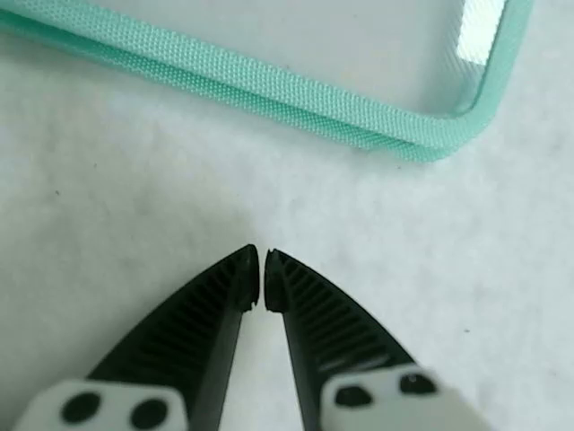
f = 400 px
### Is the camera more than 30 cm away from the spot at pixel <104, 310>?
no

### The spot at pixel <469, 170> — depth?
16.7 cm

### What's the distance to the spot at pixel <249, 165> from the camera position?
15.3 cm

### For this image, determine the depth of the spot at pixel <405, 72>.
16.4 cm

